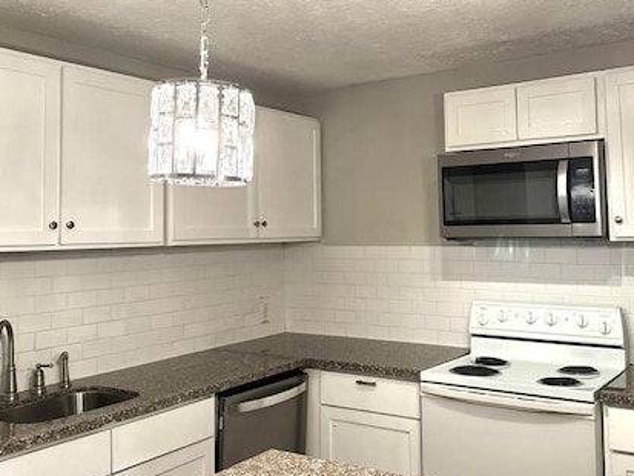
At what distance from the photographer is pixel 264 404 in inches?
124

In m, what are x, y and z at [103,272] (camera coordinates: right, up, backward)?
(-0.99, -0.16, -3.22)

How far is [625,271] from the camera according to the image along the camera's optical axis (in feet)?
10.2

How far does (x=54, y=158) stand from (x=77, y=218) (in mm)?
255

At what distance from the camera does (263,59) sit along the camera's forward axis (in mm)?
3308

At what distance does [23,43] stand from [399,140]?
6.43ft

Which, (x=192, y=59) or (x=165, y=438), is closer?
(x=165, y=438)

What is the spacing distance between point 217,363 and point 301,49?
5.16 ft

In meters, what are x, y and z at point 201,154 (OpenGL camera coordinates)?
(-0.22, 0.16, -1.32)

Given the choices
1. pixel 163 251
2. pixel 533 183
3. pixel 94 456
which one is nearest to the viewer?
pixel 94 456

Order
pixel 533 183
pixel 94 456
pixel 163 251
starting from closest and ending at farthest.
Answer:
pixel 94 456, pixel 533 183, pixel 163 251

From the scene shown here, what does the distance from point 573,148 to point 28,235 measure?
2.23 meters

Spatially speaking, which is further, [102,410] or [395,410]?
[395,410]

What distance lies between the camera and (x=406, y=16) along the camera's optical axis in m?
2.63

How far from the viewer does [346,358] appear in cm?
340

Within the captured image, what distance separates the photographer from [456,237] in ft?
10.7

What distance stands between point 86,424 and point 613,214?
222cm

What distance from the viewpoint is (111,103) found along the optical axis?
113 inches

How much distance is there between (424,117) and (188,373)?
181 centimetres

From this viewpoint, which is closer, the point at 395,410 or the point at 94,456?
the point at 94,456

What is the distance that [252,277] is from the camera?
4074mm

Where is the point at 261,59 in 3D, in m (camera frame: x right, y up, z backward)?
(-0.27, 0.88, -3.31)

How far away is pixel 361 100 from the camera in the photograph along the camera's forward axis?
3921 mm
